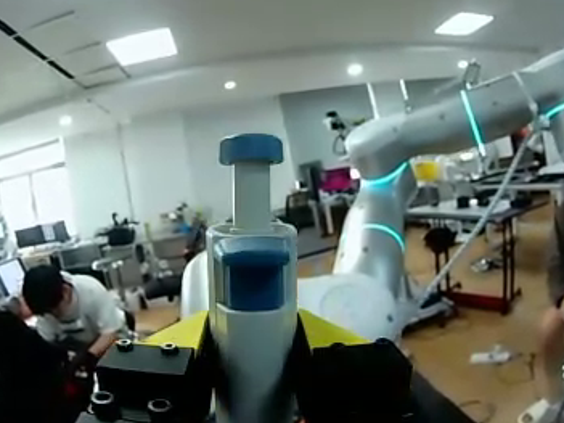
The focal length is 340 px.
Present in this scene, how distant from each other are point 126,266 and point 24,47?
8.050ft

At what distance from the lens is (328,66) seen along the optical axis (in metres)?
4.286

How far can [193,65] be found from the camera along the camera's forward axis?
347.9 cm

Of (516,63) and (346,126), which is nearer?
(346,126)

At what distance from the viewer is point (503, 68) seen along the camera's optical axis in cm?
462.3

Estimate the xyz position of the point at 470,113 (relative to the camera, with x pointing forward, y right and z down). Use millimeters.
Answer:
(485, 313, -153)

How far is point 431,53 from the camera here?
4286 millimetres

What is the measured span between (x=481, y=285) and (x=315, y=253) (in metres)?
1.733

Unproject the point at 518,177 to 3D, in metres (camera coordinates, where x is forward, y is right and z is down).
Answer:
(2.995, 2.528, -0.301)

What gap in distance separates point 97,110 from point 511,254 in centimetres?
470.2

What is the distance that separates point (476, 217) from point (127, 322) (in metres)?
2.217

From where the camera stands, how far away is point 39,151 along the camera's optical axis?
4.572 m

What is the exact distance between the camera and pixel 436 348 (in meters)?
1.862

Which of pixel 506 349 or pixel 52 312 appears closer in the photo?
pixel 52 312

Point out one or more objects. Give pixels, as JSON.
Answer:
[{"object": "pipette", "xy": [251, 412]}]

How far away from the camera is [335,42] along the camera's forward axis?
11.995 feet

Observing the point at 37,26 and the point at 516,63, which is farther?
the point at 516,63

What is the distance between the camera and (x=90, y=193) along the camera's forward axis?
4777 millimetres
